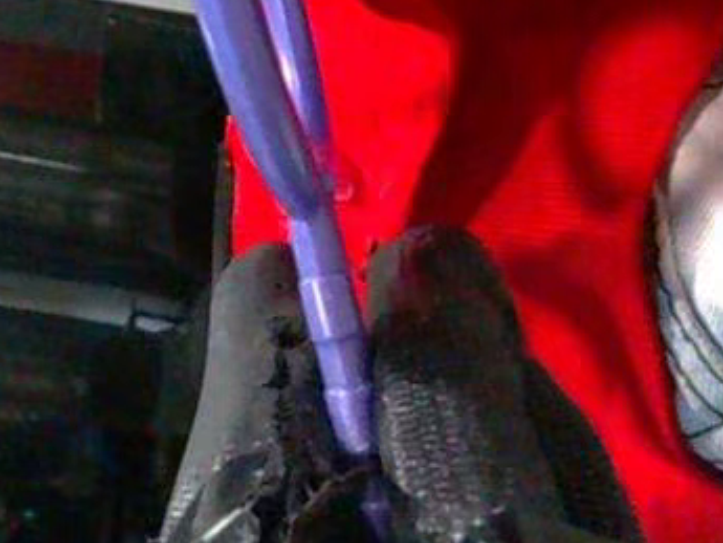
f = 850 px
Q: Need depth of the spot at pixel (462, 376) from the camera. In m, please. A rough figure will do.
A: About 0.07 meters.
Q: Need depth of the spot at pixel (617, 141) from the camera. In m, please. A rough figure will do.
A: About 0.18 meters.
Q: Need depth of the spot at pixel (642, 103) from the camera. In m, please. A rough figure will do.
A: About 0.17 meters.
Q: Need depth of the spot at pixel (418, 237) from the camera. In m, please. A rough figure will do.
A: About 0.08 meters.
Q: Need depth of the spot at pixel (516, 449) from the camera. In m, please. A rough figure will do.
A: About 0.06 meters.
